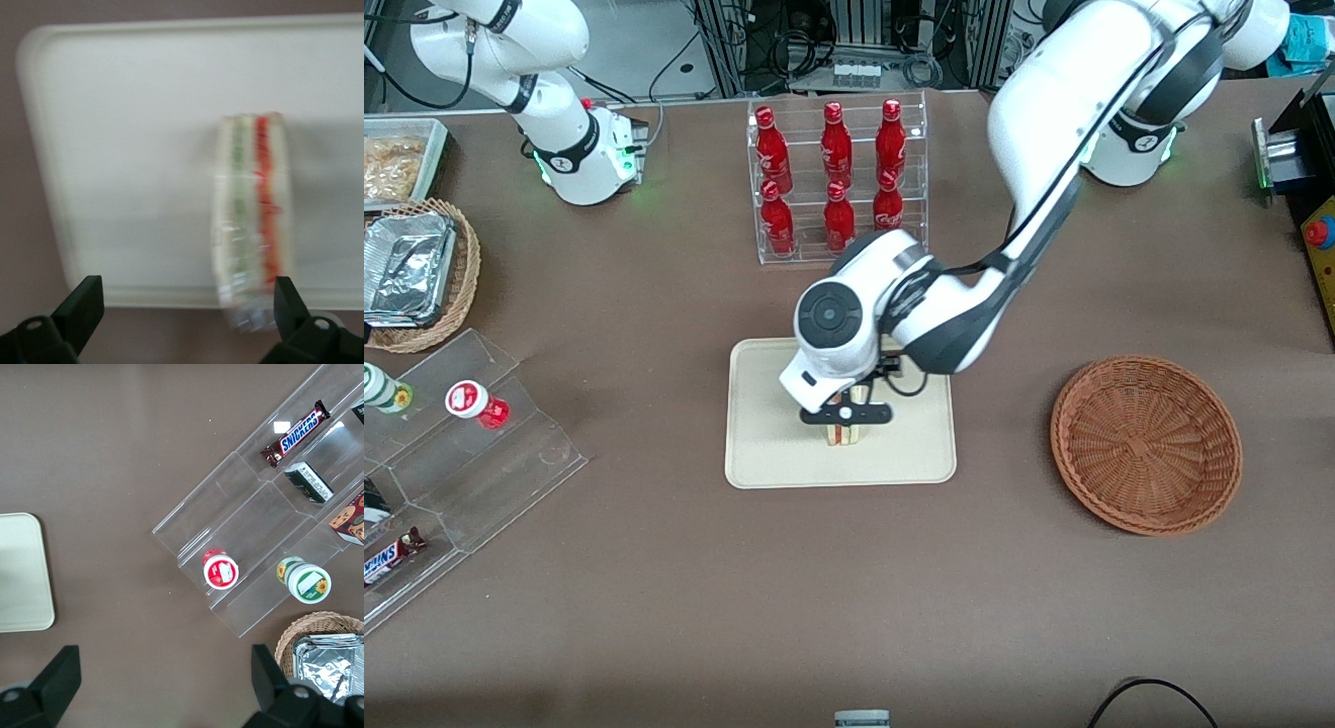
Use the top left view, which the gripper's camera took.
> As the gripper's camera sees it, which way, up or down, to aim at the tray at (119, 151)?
up
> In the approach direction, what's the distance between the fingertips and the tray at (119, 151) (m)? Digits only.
0.111
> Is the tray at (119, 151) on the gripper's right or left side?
left
